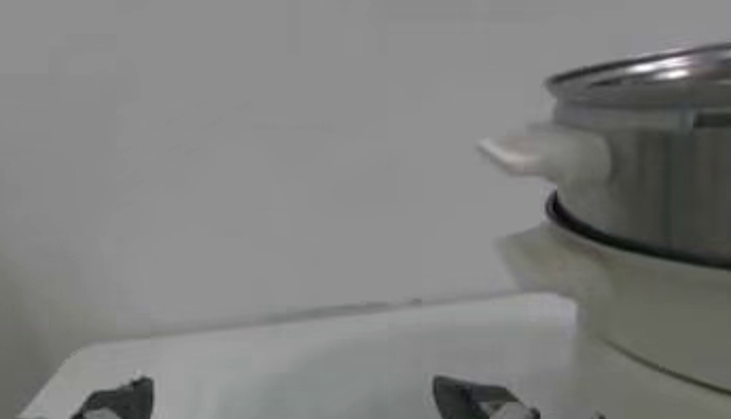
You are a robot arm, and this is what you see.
(1) How far does the camera sit from the spot at pixel x=657, y=348?
Solution: roughly 336 mm
(2) Depth of the spot at pixel x=208, y=26 from the viewer?
Solution: roughly 648 mm
(3) Find the depth of the spot at pixel x=623, y=142.
Solution: roughly 325 mm
(4) Give me the range from the camera to the spot at pixel x=558, y=227.
Solution: roughly 380 mm
(5) Compare the depth of the spot at pixel x=24, y=64 and the spot at pixel x=681, y=369. Which is farther?
Solution: the spot at pixel x=24, y=64
(6) Tell me how far into the scene the spot at pixel x=276, y=312 sits, measured from the camera.
Solution: roughly 704 mm
(7) Q: distance between the spot at pixel x=24, y=64 and the spot at pixel x=558, y=227?
Solution: roughly 531 mm
